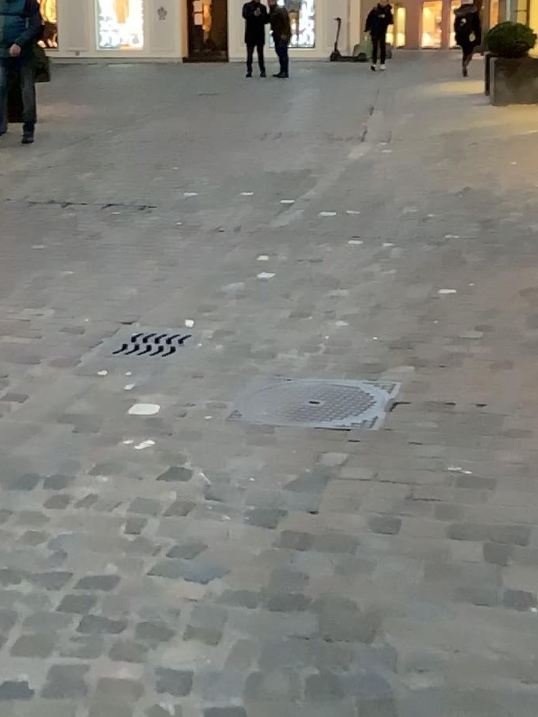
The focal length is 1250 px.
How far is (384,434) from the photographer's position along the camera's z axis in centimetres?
369

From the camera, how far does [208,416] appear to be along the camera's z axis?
388 centimetres

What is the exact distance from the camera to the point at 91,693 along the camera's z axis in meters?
2.39

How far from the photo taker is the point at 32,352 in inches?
179

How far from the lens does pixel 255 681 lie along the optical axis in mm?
2412

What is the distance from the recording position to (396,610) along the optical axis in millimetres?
2661

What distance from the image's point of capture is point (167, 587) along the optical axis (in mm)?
2791

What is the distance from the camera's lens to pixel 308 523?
10.2ft
